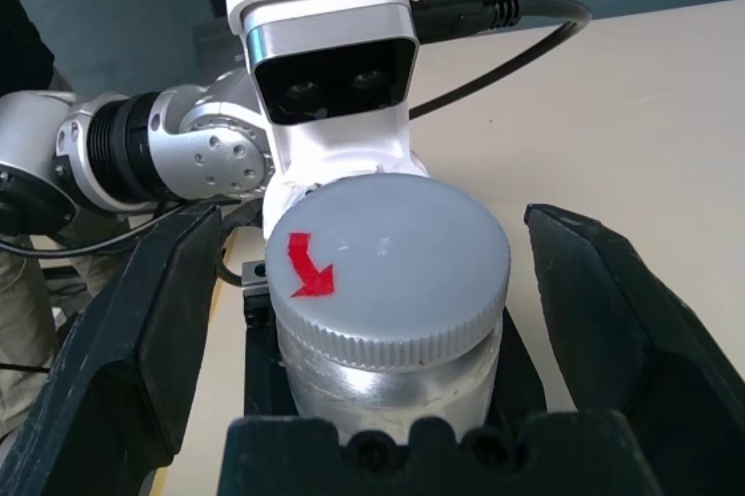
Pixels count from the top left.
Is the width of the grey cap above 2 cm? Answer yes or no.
Yes.

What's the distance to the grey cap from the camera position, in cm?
10.2

